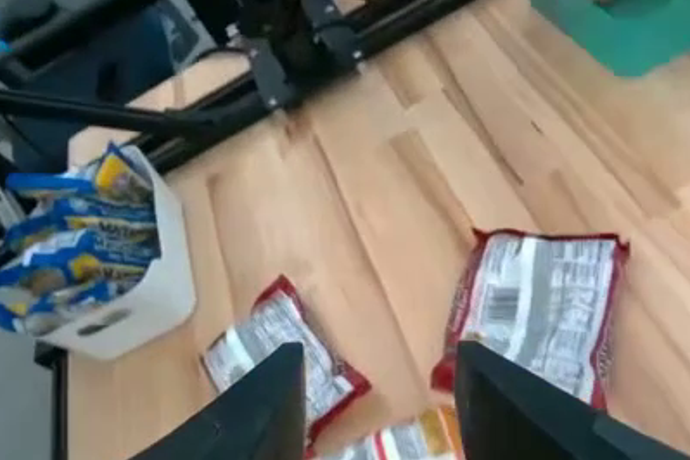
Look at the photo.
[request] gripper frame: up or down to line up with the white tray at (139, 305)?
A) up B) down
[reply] B) down
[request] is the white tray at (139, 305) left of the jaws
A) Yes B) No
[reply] A) Yes
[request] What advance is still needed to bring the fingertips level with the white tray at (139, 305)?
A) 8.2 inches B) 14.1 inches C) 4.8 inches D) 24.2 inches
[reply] B) 14.1 inches
